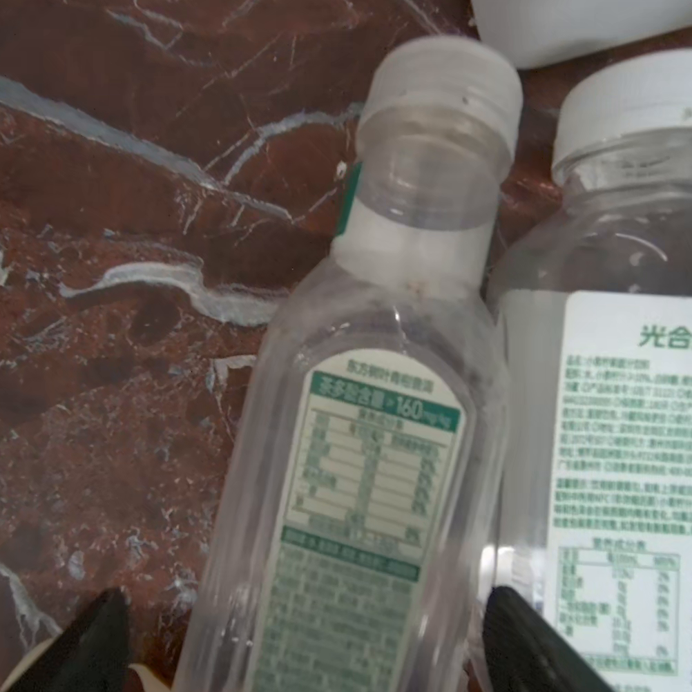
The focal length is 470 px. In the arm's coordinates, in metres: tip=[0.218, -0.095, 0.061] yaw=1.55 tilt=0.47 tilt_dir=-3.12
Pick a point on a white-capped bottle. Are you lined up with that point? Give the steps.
White-capped bottle: at (385, 362)
Where the gripper would land: (302, 622)
Error right in the image ≈ 0.016 m
Error up in the image ≈ 0.049 m
Image right, in the arm's axes = (cos(yaw), sin(yaw)) = (cos(1.55), sin(1.55)) = (0.021, 1.000)
Image up, in the arm's axes = (-sin(yaw), cos(yaw)) = (-1.000, 0.021)
Move = error right × image right + error up × image up = 0.016 × (0.021, 1.000) + 0.049 × (-1.000, 0.021) = (-0.049, 0.017) m
Goal = tip + move = (0.218, -0.095) + (-0.049, 0.017) = (0.169, -0.078) m
Length of the move = √((-0.049)² + 0.017²) = 0.052 m
Lined up (within 0.02 m)? 0.052 ≥ 0.02, so no
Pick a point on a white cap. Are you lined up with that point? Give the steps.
White cap: at (675, 88)
Where the gripper would land: (302, 622)
Error right in the image ≈ 0.083 m
Error up in the image ≈ 0.106 m
Image right, in the arm's axes = (cos(yaw), sin(yaw)) = (cos(1.55), sin(1.55)) = (0.021, 1.000)
Image up, in the arm's axes = (-sin(yaw), cos(yaw)) = (-1.000, 0.021)
Move = error right × image right + error up × image up = 0.083 × (0.021, 1.000) + 0.106 × (-1.000, 0.021) = (-0.104, 0.085) m
Goal = tip + move = (0.218, -0.095) + (-0.104, 0.085) = (0.114, -0.010) m
Length of the move = √((-0.104)² + 0.085²) = 0.134 m
Lined up (within 0.02 m)? 0.134 ≥ 0.02, so no
